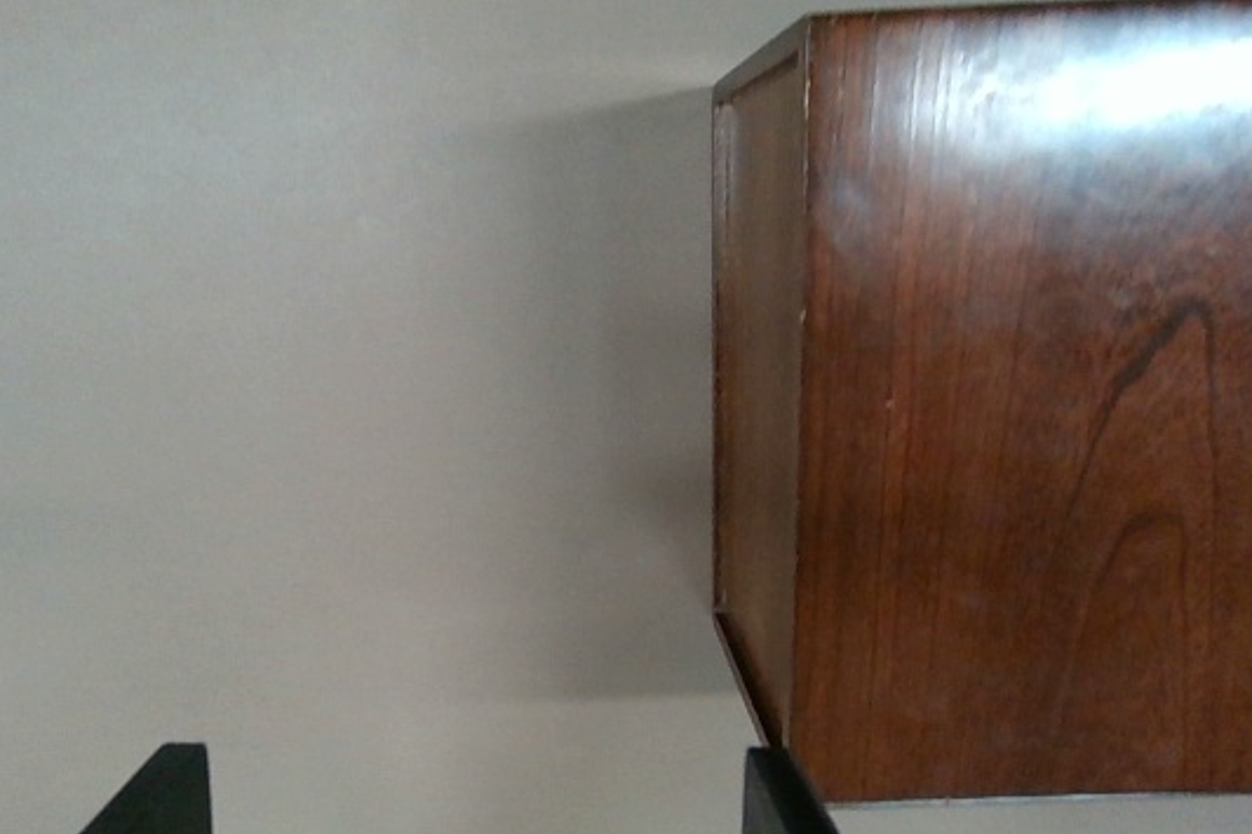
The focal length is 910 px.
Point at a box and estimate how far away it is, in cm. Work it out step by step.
Pixel: (1018, 395)
Endpoints: (995, 10), (995, 795)
Size in the image = 795 - 10 = 785 px
Actual size ≈ 33.8 cm
Depth = focal length * actual size / size in the image = 910 * 33.8 / 785 = 39.2 cm
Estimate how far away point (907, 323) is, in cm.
36.7
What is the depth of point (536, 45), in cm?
53.9
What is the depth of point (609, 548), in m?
0.62
